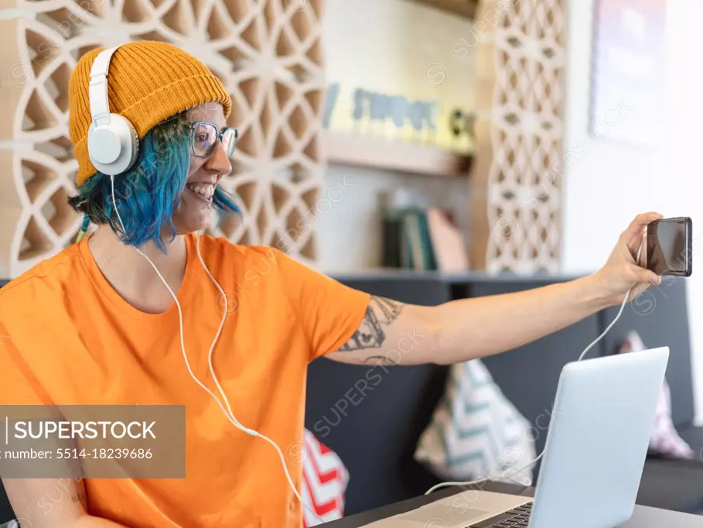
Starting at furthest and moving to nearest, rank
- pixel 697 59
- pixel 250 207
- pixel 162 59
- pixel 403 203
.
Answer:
pixel 697 59
pixel 403 203
pixel 250 207
pixel 162 59

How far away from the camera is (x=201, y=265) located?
1279 millimetres

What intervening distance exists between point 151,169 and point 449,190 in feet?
6.74

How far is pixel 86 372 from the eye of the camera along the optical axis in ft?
3.67

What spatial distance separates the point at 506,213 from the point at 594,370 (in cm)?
206

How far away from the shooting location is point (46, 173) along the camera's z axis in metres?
1.65

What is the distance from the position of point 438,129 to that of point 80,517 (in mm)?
2245

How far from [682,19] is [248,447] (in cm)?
349

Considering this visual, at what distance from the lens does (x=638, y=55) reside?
3.48m

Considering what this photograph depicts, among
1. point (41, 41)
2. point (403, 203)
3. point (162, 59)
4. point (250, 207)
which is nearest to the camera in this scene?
point (162, 59)

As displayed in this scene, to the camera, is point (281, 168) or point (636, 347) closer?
point (281, 168)

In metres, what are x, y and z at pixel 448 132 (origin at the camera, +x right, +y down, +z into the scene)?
(0.37, -0.51, 3.05)

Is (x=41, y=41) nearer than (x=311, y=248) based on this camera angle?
Yes

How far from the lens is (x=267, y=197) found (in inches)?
81.5

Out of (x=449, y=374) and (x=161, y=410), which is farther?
(x=449, y=374)

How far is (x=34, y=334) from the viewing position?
1102 mm

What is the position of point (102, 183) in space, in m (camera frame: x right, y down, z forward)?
(-0.37, -0.12, 1.18)

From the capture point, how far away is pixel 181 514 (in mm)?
1180

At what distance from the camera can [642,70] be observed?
138 inches

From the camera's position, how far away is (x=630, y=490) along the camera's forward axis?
3.32 feet

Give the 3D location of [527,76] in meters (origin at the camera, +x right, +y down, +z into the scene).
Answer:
(0.66, -0.70, 2.98)

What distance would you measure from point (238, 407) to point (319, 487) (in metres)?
0.58

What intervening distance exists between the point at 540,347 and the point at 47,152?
1593 millimetres
